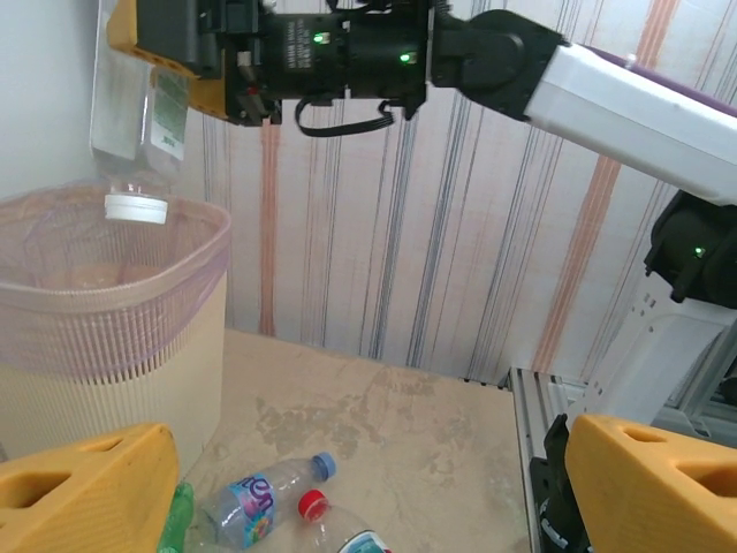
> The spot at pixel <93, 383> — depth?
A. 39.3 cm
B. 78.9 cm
A
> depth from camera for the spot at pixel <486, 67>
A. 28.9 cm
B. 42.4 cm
A
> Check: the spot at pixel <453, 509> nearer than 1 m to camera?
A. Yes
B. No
A
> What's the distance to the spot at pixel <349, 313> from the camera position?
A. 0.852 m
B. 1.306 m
A
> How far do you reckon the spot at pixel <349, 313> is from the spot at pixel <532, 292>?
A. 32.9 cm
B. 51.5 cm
A
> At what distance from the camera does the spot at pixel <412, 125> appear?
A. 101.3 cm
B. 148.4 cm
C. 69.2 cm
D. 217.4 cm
C
